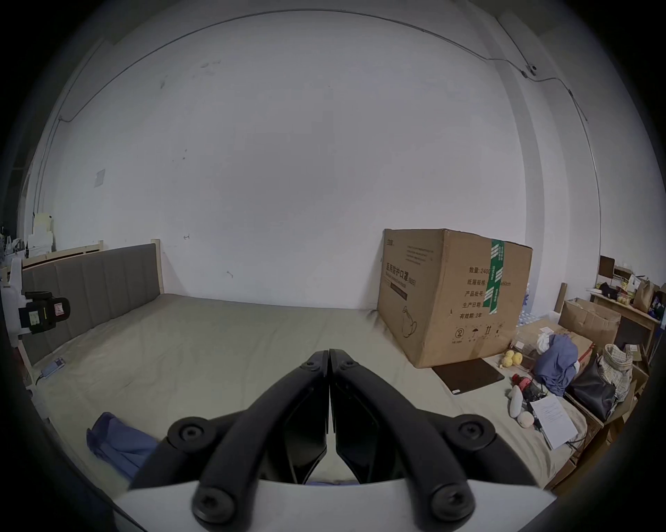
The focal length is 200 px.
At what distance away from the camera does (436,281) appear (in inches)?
22.50

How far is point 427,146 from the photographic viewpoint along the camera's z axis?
1.047m

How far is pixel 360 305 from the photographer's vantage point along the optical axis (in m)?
1.199

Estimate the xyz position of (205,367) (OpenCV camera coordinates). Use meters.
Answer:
(-0.417, 0.332, 0.503)

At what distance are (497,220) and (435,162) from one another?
0.704 m

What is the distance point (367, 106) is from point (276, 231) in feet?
3.260

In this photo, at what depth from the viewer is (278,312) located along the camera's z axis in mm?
1031

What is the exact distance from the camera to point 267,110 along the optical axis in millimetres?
943

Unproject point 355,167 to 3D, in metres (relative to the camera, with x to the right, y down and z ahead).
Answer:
(0.128, -0.577, 1.054)

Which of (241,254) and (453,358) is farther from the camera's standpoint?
(241,254)

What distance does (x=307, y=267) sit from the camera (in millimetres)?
1136

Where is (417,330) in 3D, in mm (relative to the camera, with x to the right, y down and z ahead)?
(309, 236, 660)

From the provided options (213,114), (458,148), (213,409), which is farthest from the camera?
(458,148)

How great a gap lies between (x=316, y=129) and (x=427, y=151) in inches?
28.45

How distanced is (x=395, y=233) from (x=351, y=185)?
38.6 cm

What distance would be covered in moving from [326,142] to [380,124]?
0.371 m

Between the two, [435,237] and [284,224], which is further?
[284,224]

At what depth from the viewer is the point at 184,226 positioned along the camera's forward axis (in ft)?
3.380

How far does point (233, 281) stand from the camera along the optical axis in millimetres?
1118

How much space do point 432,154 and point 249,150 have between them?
115.7 centimetres

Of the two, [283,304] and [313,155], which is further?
[283,304]

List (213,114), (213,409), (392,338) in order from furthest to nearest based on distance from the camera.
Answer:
(213,114)
(392,338)
(213,409)

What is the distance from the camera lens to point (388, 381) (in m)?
0.548
